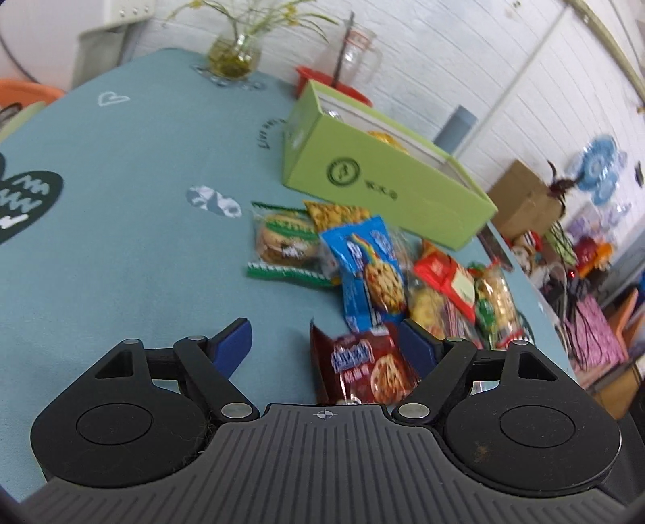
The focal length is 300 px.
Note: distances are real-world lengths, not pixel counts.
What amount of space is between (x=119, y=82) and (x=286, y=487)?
49.2 cm

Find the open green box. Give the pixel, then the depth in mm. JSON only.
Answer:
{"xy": [387, 177], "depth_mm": 317}

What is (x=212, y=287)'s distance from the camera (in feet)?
0.618

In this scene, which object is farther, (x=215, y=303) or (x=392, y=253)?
(x=392, y=253)

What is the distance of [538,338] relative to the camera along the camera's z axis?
39.1 centimetres

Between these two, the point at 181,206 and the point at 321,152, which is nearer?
the point at 181,206

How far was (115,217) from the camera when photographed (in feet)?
0.589

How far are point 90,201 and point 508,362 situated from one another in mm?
266

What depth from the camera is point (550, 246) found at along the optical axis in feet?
2.901

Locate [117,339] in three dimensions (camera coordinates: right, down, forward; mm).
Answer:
(-117, 47, 132)

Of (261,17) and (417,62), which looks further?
(417,62)

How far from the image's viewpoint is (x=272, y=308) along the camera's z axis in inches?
8.00

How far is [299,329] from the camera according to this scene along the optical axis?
0.202 m

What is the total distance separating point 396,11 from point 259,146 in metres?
0.545

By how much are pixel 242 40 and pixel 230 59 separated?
0.152ft

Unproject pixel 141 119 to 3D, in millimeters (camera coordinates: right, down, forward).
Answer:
(-216, -156, 272)

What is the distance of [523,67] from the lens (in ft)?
2.049

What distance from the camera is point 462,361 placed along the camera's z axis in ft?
0.271
